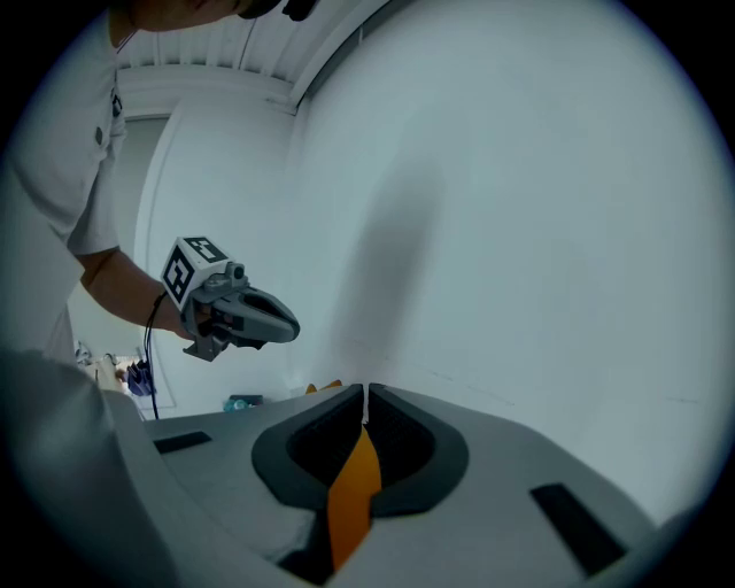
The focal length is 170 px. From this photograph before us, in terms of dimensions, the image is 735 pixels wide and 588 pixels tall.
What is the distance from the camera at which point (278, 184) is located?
113.1cm

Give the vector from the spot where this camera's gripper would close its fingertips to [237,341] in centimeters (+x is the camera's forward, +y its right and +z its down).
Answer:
(9.3, -17.1, 0.8)

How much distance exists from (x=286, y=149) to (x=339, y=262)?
1323mm

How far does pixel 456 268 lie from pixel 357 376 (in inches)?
19.88

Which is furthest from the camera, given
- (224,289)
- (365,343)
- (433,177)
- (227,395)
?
(227,395)

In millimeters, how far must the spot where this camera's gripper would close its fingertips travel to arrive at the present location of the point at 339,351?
635

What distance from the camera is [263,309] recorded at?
233mm

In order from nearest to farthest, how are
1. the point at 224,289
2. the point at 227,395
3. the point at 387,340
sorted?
the point at 224,289 → the point at 387,340 → the point at 227,395

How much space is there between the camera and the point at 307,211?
2.980 ft

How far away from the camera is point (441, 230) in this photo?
0.357 m

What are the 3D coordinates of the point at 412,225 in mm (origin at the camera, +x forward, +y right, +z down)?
(413, 114, -181)

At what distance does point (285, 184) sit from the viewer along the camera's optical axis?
114.2 cm

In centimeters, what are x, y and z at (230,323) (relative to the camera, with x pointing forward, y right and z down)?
(17.3, -16.3, 3.1)

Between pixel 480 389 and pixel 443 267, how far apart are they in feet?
0.899

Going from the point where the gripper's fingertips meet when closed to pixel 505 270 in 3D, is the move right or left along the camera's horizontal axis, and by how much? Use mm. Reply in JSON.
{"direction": "right", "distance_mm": 256}

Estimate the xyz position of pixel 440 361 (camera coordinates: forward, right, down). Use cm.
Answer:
(37.0, 16.7, 14.8)

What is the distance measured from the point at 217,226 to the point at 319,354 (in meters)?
1.095

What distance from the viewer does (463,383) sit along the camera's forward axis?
32.6 cm

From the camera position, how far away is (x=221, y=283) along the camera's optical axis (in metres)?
0.183

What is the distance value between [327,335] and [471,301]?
61.7cm

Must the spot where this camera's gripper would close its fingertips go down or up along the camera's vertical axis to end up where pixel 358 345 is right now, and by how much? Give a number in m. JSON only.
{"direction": "down", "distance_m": 0.118}

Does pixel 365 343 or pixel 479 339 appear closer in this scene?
pixel 479 339

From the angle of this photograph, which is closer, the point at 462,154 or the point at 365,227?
the point at 462,154

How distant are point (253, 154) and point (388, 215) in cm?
138.0

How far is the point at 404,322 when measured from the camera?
44.8 cm

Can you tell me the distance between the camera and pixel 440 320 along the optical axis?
14.58 inches
